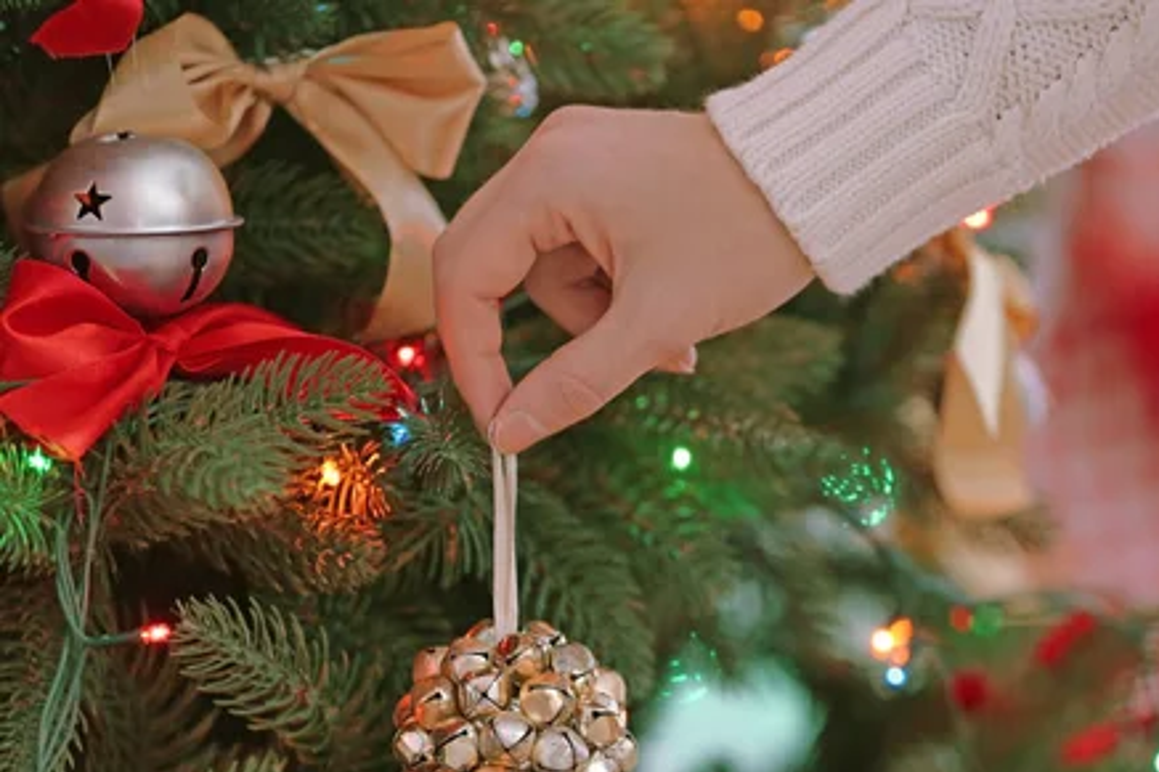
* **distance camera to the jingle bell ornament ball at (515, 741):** 85.1cm
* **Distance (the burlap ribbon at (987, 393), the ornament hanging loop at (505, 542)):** 33.2cm
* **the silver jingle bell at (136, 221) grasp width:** 6.8cm
